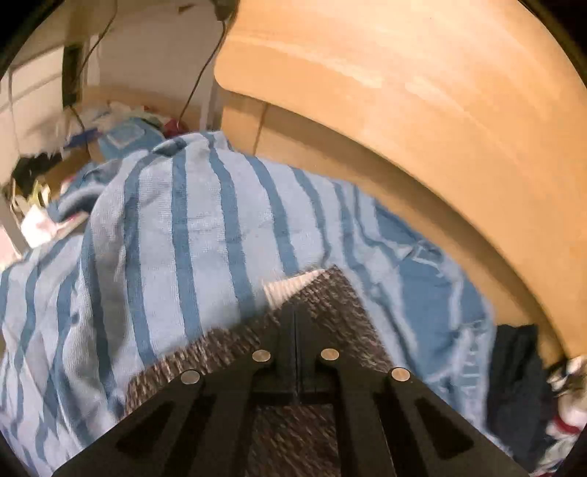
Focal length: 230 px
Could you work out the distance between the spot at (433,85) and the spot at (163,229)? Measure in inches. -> 11.6 in or so.
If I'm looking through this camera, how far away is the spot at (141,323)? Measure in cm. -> Roughly 12.7 cm.
